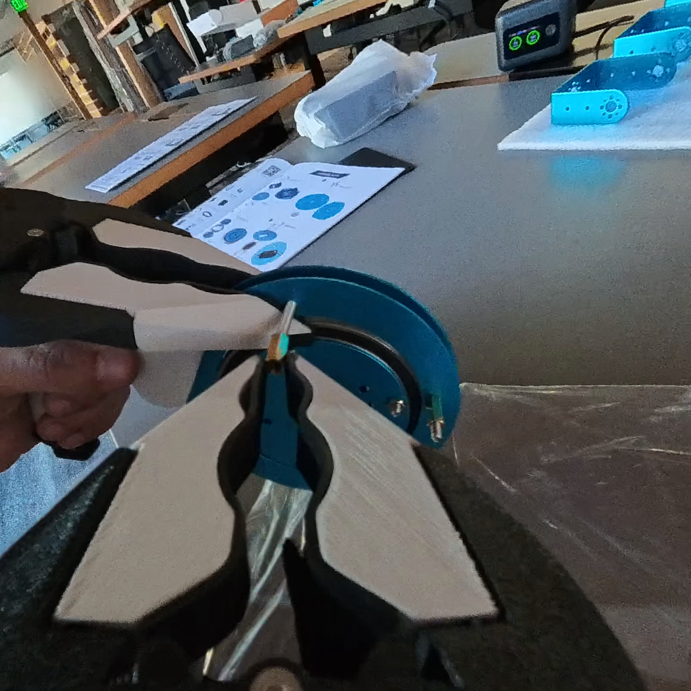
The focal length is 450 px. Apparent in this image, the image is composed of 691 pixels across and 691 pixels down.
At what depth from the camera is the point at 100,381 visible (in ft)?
0.53

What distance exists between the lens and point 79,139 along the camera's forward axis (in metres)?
2.45

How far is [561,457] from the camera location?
0.699 ft

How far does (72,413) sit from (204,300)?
0.10 m

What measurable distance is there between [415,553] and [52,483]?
1.88 meters

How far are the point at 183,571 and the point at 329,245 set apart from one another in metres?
0.41

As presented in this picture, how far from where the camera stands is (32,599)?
0.06 metres

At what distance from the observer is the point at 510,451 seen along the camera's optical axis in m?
0.22

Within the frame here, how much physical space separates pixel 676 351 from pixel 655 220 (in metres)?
0.12

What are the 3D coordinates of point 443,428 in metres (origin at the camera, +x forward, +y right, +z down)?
(0.197, 0.040, 0.036)

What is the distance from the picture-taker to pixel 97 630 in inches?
2.09

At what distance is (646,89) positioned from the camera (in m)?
0.45

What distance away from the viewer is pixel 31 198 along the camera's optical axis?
186 millimetres

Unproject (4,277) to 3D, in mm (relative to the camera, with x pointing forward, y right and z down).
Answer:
(147, -119, -24)

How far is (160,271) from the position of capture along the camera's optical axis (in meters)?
0.18

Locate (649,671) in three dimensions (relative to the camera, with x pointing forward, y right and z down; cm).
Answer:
(14.7, 9.5, 10.4)

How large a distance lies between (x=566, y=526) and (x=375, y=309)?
0.384 feet
